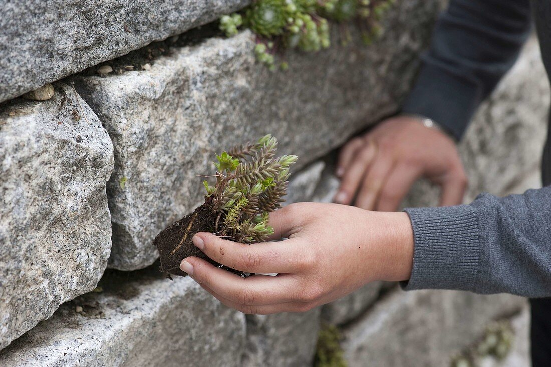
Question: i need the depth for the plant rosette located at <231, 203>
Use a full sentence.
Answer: The plant rosette located at <231, 203> sits 21.5 in from the camera.

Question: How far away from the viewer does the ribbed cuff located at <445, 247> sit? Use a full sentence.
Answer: The camera sees the ribbed cuff located at <445, 247> at a depth of 23.2 in.

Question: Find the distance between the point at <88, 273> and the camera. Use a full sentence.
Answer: From the viewpoint of this photo, the point at <88, 273> is 22.1 in away.

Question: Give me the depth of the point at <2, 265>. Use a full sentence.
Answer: From the lens, the point at <2, 265> is about 19.6 in away.

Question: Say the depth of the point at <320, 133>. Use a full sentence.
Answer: The photo places the point at <320, 133> at a depth of 30.7 in.

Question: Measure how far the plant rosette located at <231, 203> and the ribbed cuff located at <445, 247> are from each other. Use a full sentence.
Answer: The ribbed cuff located at <445, 247> lies at a distance from the plant rosette located at <231, 203> of about 6.6 in.

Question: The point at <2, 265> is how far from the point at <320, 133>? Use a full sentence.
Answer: Going straight from the point at <320, 133> to the point at <2, 265> covers 14.6 in.

